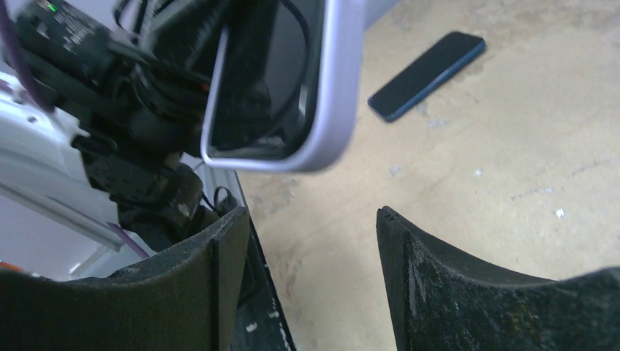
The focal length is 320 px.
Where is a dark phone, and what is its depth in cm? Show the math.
Location: (459, 47)
Edges: (377, 113), (474, 35)
Apparent size = √((474 − 377)² + (113 − 35)²) = 124 px
Actual size ≈ 14.7 cm
Distance from the camera = focal length × actual size / apparent size = 320 × 14.7 / 124 = 37.9 cm
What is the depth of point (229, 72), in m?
0.117
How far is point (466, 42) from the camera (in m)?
0.382
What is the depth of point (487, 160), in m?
0.281
